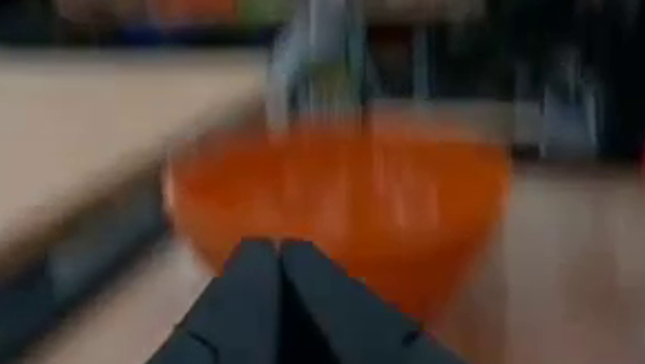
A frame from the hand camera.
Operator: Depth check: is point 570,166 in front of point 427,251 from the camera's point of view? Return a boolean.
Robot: false
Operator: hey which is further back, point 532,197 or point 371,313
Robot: point 532,197
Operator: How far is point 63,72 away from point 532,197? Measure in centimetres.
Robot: 83.8 centimeters
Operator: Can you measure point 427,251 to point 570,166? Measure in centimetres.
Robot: 40.5 centimeters
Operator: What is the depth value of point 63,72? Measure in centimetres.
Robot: 119.1 centimeters
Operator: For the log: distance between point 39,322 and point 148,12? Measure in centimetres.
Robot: 279.6 centimeters
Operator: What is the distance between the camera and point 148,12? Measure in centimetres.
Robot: 307.4 centimeters
